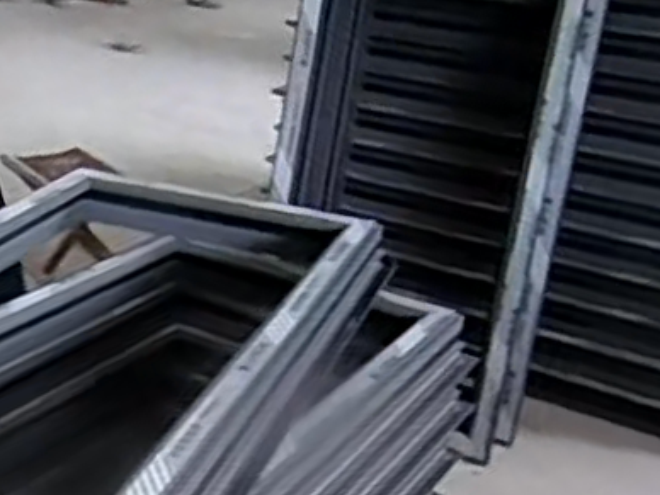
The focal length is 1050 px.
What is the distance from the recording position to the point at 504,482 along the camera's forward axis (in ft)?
6.30

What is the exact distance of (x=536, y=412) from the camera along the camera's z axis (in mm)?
2086

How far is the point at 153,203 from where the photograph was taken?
156.4 centimetres

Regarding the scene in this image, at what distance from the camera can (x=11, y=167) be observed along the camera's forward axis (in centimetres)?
254.7

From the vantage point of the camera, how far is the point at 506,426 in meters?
2.04

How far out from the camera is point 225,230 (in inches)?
61.28

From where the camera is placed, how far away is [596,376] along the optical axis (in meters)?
2.10

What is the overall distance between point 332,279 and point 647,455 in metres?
1.03

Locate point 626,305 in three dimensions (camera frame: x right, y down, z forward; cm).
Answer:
(58.5, 11.5, 210.3)

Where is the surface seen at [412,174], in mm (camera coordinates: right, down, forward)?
(170, -151, 2197)

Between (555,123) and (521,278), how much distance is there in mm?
301

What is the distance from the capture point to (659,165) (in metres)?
2.06

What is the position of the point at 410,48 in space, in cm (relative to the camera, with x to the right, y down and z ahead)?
(15.9, -39.4, 209.5)

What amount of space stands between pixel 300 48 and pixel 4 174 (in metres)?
0.90

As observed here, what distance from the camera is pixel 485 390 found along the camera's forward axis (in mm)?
2028
